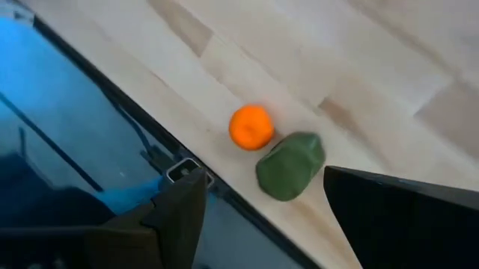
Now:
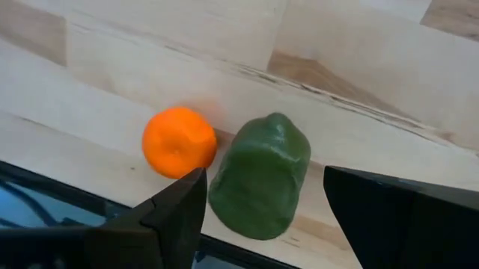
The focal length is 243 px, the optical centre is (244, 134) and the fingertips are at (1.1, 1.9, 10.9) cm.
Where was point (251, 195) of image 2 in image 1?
[284, 170]
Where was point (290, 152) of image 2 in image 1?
[315, 156]
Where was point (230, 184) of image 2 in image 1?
[274, 161]
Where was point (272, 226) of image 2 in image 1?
[287, 193]
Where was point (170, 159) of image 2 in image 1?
[244, 135]
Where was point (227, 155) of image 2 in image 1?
[278, 145]
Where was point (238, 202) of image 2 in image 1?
[275, 171]
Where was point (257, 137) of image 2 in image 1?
[299, 142]
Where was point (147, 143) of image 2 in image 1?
[235, 121]
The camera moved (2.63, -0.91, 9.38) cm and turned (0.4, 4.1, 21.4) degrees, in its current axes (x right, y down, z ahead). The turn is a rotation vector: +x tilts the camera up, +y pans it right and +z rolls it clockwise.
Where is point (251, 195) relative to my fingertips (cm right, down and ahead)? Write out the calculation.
Same point in image 1: (284, 170)
Lens distortion: small
Without the rotation = (284, 170) rotated by (-0.4, -4.1, -21.4) degrees = (277, 158)
Shift in y = 158 - 195 = -37 px
Pixels from centre = 158 - 134 = 24 px
Depth = (focal length · move down - pixels from centre · move ahead) / shift = (243 · (-0.91) - 24 · 9.38) / (-37) = (-221.13 - 225.12) / (-37) = -446.25 / (-37) = 12.1 cm
Right of the camera = (x - centre x) · depth / focal length = (251 - 244) · 12.1 / 243 = 0.3 cm
Down from the camera = (y - centre y) · depth / focal length = (195 - 134) · 12.1 / 243 = 3.0 cm
Offset = (right, down, depth) - fingertips = (0.3, 3.0, 12.1) - (1.1, 1.9, 10.9) = (-0.8, 1.1, 1.2) cm
If I closed now, would that point be between the fingertips? maybe
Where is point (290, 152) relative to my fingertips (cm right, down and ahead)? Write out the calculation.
Same point in image 1: (315, 156)
Lens distortion: small
Without the rotation = (315, 156) rotated by (-0.4, -4.1, -21.4) degrees = (300, 133)
Shift in y = 133 - 152 = -19 px
Pixels from centre = 133 - 134 = -1 px
Depth = (focal length · move down - pixels from centre · move ahead) / shift = (243 · (-0.91) - (-1) · 9.38) / (-19) = (-221.13 - (-9.38)) / (-19) = -211.75 / (-19) = 11.1 cm
Right of the camera = (x - centre x) · depth / focal length = (290 - 244) · 11.1 / 243 = 2.1 cm
Down from the camera = (y - centre y) · depth / focal length = (152 - 134) · 11.1 / 243 = 0.8 cm
Offset = (right, down, depth) - fingertips = (2.1, 0.8, 11.1) - (1.1, 1.9, 10.9) = (1.0, -1.1, 0.2) cm
If I closed now, would that point be between the fingertips? maybe
